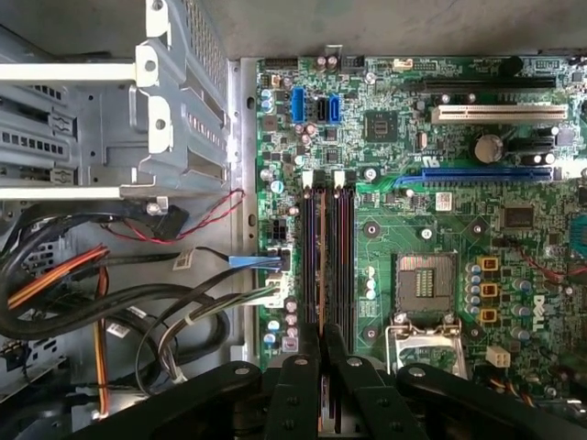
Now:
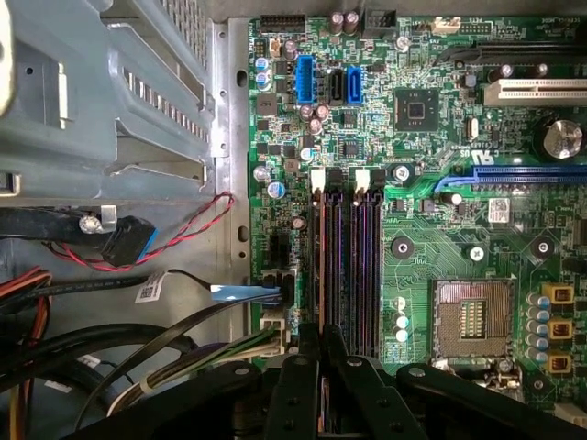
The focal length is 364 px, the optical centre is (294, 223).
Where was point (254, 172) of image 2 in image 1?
[260, 173]
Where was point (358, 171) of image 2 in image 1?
[336, 172]
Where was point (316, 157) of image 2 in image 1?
[307, 162]
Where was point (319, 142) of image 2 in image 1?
[309, 151]
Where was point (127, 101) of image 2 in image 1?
[188, 131]
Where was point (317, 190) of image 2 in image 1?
[307, 186]
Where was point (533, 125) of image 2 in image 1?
[468, 137]
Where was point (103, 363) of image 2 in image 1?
[148, 316]
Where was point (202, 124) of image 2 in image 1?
[223, 138]
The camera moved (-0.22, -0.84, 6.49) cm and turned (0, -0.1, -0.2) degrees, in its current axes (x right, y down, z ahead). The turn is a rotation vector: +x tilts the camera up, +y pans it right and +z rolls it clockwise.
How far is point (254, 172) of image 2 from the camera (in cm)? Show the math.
In image 1: (260, 173)
Lens distortion: small
Without the rotation = (260, 173) rotated by (0, 0.1, 0.2) degrees = (261, 173)
Disparity in x = 261 - 254 = 7 px, too small to triangulate
Depth by eye: about 18.7 cm
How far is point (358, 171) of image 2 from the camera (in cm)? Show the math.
In image 1: (336, 172)
Lens distortion: small
Without the rotation = (336, 172) rotated by (0, 0.1, 0.2) degrees = (337, 172)
Disparity in x = 337 - 358 = -21 px
Pixels from centre = 337 - 294 = 43 px
Depth = (focal length * move right - pixels from centre * move ahead) / disparity = (364 * (-0.22) - 43 * 6.49) / (-21) = (-80.08 - 279.07) / (-21) = -359.15 / (-21) = 17.1 cm
